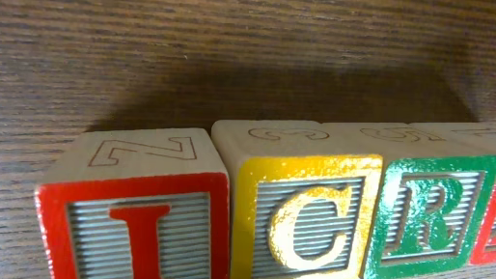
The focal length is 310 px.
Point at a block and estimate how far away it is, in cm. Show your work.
Position in the image: (131, 194)
Opposite edges: (44, 238), (228, 207)
Size in the image = √((228 − 44)² + (238 − 207)²) = 187 px
Physical size ≈ 3.0 cm
Depth = focal length × physical size ÷ size in the image = 310 × 3.0 ÷ 187 = 5.0 cm
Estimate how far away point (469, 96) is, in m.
0.10
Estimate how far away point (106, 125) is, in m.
0.07
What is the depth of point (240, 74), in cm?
7.9
